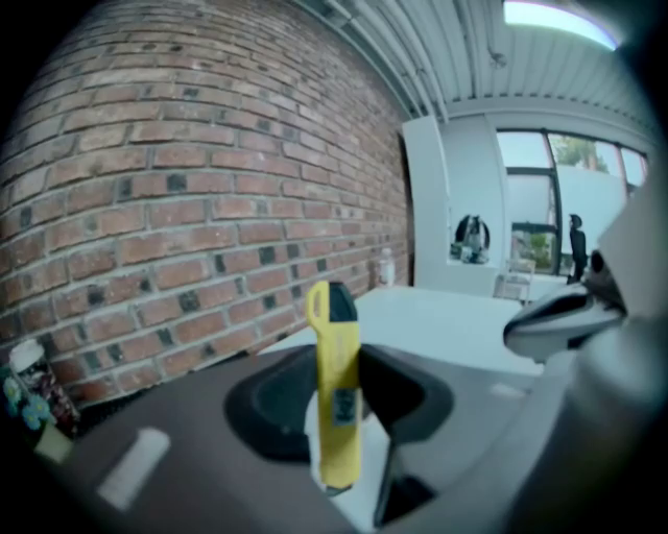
Does the point at column 349, row 268 or the knife near column 337, row 386 sit farther from the camera? Return JSON. -> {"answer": "point at column 349, row 268"}
What's the range from the camera to the point at column 255, row 164? Use millimetres. Return JSON. -> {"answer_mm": 311}
What's the additional depth of the point at column 292, row 274 compared with the point at column 402, row 343? Use millimetres. Return JSON. -> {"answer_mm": 86}
Find the distance between the point at column 265, row 331 and the camera. Use millimetres. Return JSON. -> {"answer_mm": 368}
Judging from the image, how far is the knife near column 337, row 386 from the point at column 255, row 164? Use millimetres. Return JSON. -> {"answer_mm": 438}
Q: distance between the point at column 312, row 135 and the point at column 409, row 242? Use millimetres. Return JSON. -> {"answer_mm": 1067}
